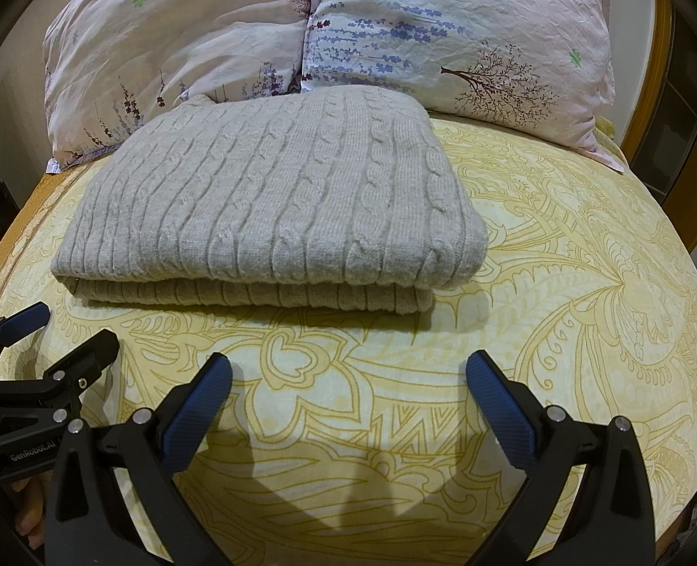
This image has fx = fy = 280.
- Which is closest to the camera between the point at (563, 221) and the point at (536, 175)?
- the point at (563, 221)
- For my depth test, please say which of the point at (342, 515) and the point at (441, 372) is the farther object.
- the point at (441, 372)
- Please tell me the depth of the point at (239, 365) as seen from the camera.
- roughly 4.2 inches
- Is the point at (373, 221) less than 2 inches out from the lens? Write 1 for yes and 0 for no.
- 0
